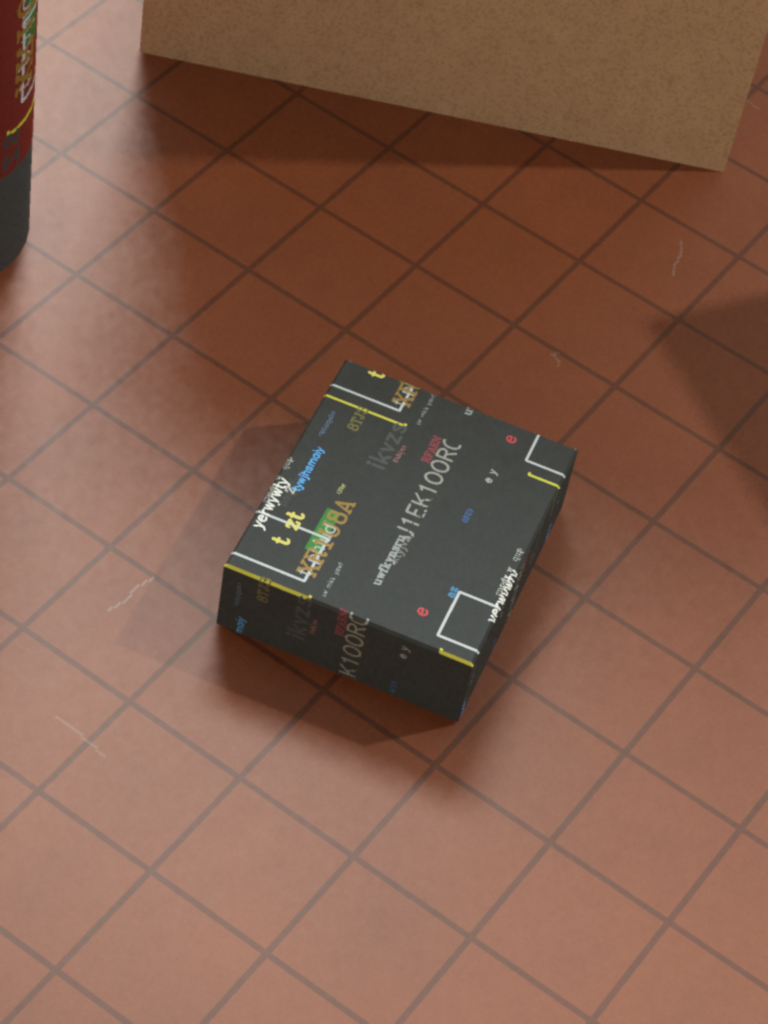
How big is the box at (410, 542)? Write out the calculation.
Actual size ≈ 7.6 cm
Endpoints: (272, 485), (522, 588)
Size in pixels = √((522 - 272)² + (588 - 485)²) = 270 px
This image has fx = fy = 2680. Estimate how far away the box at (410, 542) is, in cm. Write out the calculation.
Distance from the camera = focal length · actual size / size in pixels = 2680 · 7.6 / 270 = 75.4 cm
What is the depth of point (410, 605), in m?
0.729
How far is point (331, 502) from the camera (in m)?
0.748
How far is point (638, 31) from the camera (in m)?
0.858
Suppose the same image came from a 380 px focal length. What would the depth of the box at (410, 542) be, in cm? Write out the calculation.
Distance from the camera = focal length · actual size / size in pixels = 380 · 7.6 / 270 = 10.7 cm
